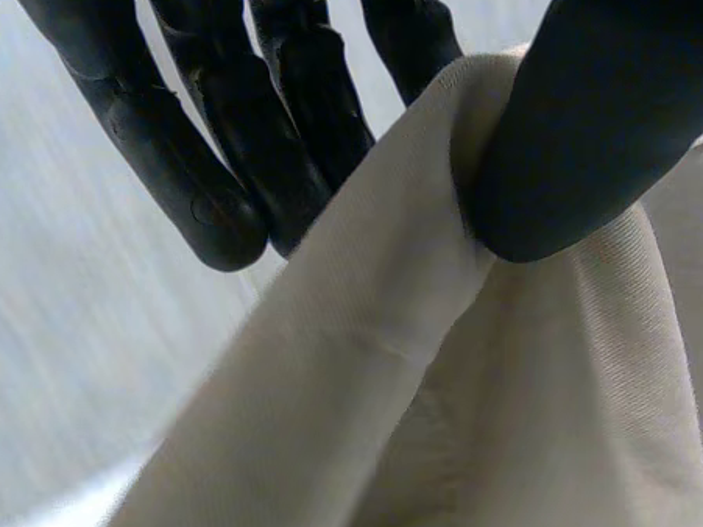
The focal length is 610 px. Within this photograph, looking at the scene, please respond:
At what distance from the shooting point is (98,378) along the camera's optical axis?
0.696 metres

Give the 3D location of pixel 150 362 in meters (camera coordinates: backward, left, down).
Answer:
(-0.718, 0.233, 0.115)

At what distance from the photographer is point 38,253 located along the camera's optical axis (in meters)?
0.655

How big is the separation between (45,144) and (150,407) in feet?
1.032

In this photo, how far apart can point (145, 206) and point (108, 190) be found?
4.2cm

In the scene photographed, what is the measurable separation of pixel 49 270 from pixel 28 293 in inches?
1.24

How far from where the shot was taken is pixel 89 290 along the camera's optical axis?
26.79 inches

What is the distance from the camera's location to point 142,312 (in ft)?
2.320

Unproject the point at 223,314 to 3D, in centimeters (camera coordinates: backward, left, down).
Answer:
(-74.5, 15.3, 6.1)

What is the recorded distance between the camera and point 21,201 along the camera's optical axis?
64.2 centimetres

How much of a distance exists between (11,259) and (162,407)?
234mm

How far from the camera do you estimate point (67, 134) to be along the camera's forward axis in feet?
2.141

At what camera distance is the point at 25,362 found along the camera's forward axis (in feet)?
2.175

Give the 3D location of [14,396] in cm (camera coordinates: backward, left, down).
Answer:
(-66.3, 35.9, 14.2)

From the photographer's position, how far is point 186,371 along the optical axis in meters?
0.737

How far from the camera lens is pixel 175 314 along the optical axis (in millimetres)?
722

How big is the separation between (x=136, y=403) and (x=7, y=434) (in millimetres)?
132

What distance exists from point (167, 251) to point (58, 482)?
11.21 inches
